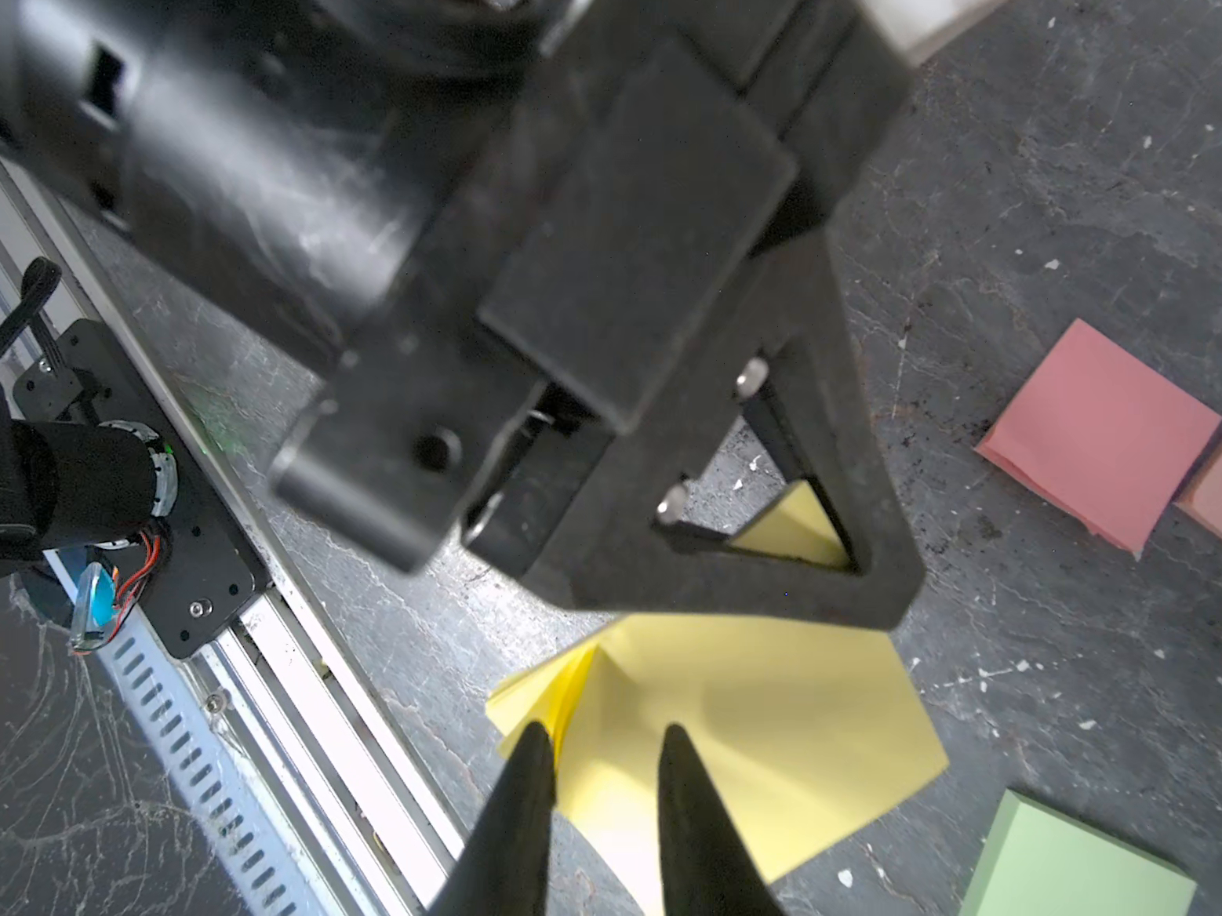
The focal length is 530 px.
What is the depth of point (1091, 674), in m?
0.25
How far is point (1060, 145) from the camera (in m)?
0.26
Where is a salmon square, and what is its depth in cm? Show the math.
Position in the image: (1101, 434)
Edges: (1055, 504), (1150, 368)
Size in pixels = √((1150 − 1055)² + (504 − 368)²) = 166 px
Actual size ≈ 7.8 cm
Depth = focal length × actual size / size in pixels = 530 × 7.8 / 166 = 24.9 cm
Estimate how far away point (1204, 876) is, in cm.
24.6
